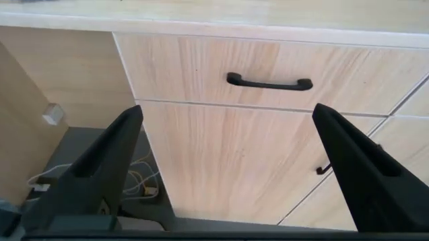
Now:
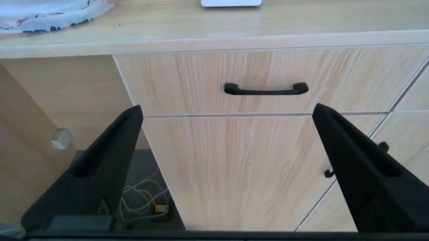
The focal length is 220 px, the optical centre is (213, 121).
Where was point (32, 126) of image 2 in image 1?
[23, 99]
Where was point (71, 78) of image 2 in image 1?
[66, 52]
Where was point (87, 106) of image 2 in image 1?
[82, 83]
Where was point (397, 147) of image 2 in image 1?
[391, 150]
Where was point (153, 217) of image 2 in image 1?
[142, 199]
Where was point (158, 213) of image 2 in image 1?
[147, 195]
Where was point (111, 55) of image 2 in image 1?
[110, 32]
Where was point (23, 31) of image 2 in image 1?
out of view
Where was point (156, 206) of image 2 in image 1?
[146, 188]
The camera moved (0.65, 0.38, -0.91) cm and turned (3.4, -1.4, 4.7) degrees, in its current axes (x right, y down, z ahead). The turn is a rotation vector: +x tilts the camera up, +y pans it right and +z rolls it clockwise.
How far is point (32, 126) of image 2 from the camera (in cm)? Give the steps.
Same point in image 1: (23, 99)
Lens distortion: small
With the camera's turn undone = (23, 99) rotated by (-3.4, 1.4, -4.7) degrees = (32, 127)
Disparity in y = 127 - 126 = 1 px, too small to triangulate
Depth: about 101.1 cm
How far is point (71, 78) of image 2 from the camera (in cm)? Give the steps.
Same point in image 1: (66, 52)
Lens distortion: small
With the camera's turn undone = (66, 52) rotated by (-3.4, 1.4, -4.7) degrees = (71, 79)
Disparity in y = 79 - 78 = 1 px, too small to triangulate
Depth: about 92.1 cm
